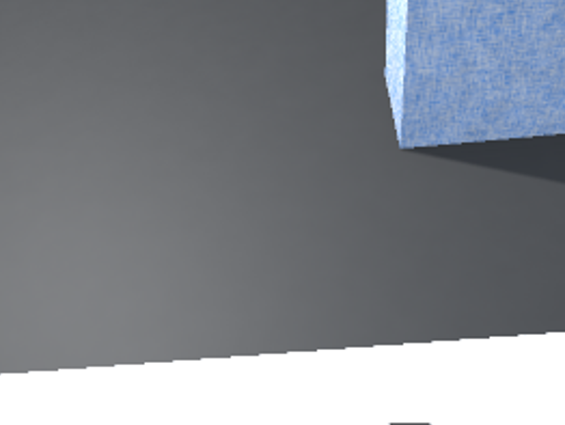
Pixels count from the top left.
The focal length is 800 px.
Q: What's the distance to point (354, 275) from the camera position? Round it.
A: 5 feet.
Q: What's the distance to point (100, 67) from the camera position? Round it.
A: 7 feet.
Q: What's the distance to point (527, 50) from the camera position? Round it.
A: 5 feet.
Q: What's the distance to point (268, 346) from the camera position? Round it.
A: 5 feet.
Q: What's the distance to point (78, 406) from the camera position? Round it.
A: 2 feet.
